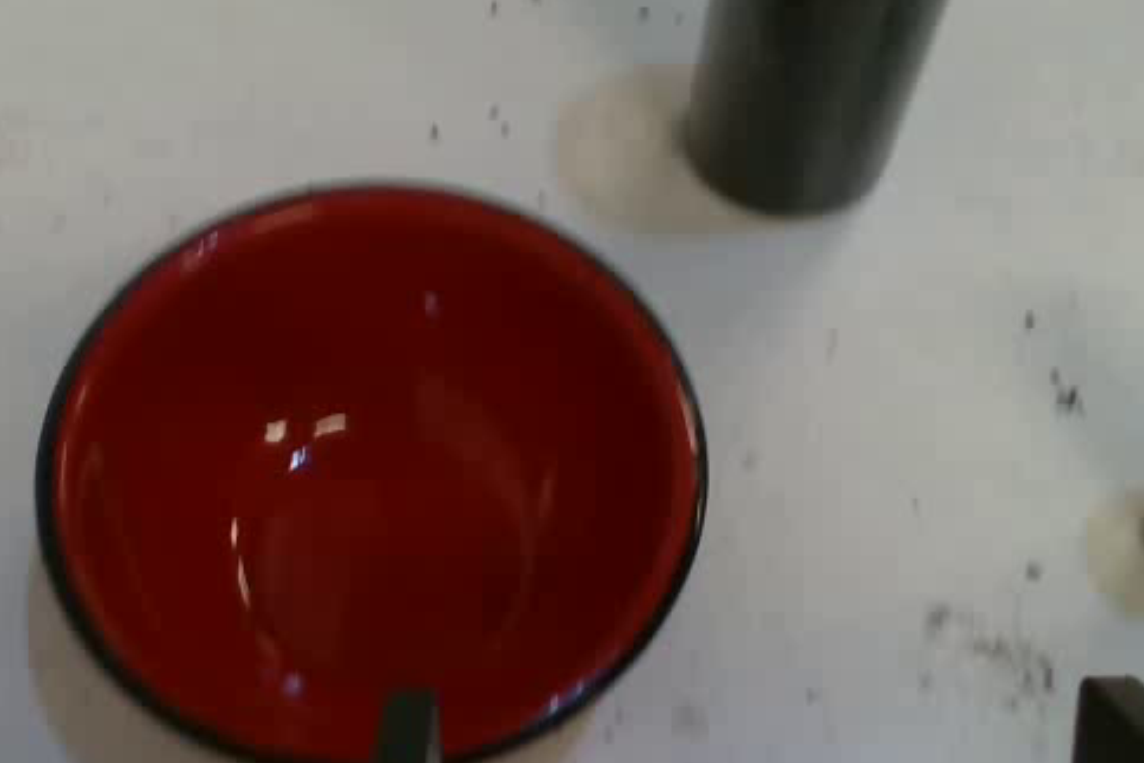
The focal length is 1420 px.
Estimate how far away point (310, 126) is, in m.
0.459
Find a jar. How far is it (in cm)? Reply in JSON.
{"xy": [819, 55], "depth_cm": 38.1}
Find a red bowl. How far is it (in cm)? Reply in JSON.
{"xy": [367, 466], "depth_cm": 39.9}
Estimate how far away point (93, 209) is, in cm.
44.3
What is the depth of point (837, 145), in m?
0.413
